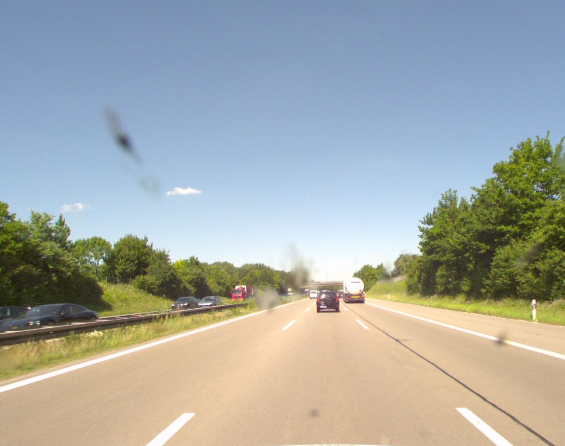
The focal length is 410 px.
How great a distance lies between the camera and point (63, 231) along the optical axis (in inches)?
1927

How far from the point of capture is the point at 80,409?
17.8 ft

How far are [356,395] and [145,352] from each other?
24.3ft

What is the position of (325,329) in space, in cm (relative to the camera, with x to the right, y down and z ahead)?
(181, 432, 1609)

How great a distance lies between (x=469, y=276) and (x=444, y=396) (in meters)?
38.4

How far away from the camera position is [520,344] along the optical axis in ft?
33.3

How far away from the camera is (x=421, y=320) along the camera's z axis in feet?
65.1

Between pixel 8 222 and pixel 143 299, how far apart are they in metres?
29.1

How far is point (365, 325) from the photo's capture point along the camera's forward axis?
1797cm

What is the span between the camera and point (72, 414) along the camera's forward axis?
5174 millimetres

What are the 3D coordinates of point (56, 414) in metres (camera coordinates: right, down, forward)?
(-2.91, 2.46, 5.24)

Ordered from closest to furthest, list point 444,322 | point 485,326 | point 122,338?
point 122,338, point 485,326, point 444,322

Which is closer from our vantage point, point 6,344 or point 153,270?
point 6,344

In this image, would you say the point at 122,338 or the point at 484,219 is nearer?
the point at 122,338

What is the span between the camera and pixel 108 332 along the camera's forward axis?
1354cm

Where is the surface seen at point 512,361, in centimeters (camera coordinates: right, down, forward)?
(484, 285, 779)

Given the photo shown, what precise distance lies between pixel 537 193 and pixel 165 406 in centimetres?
3160

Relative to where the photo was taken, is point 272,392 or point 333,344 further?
point 333,344

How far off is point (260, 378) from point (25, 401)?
11.5 feet

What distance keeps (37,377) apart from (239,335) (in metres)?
7.47

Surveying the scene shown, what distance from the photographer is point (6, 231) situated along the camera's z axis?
40956 mm

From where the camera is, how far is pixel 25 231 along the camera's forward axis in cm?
4559

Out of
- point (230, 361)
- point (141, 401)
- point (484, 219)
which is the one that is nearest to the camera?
point (141, 401)
